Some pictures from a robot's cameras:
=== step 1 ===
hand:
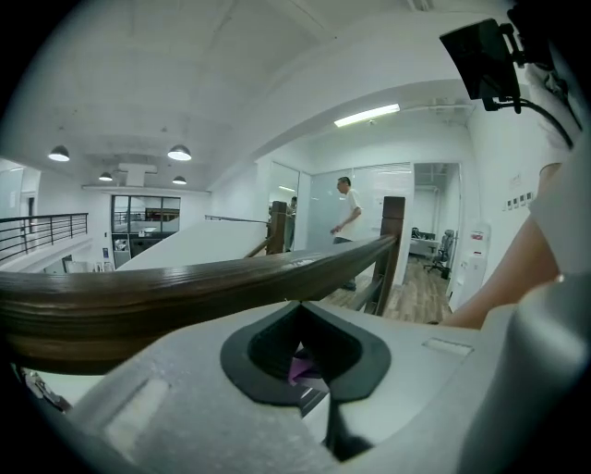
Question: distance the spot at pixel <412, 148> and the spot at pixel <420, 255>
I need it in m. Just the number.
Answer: 4.18

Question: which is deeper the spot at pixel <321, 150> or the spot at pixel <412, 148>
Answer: spot at pixel <321, 150>

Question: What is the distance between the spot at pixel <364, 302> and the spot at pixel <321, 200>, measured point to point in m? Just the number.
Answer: 3.29

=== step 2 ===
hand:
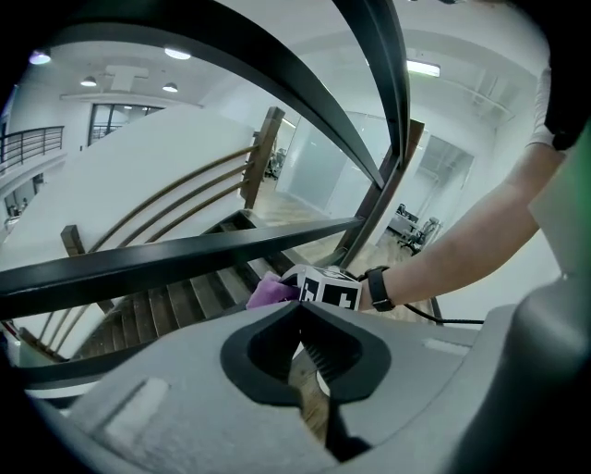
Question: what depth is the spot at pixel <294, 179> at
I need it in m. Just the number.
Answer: 3.47

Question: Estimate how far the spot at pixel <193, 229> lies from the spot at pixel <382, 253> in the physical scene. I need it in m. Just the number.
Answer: 2.81

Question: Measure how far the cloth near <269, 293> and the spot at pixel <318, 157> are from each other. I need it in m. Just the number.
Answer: 3.31

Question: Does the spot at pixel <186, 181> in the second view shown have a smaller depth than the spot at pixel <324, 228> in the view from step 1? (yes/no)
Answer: yes

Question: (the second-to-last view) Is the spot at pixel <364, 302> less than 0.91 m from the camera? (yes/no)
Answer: yes

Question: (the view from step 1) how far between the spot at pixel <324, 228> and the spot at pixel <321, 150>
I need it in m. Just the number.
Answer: 2.10

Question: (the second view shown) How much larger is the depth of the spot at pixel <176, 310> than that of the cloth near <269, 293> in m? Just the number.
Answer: 0.61

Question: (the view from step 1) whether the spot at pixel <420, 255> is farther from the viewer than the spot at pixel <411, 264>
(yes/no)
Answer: yes

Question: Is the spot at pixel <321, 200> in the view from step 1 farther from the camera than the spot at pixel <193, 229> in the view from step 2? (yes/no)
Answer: yes

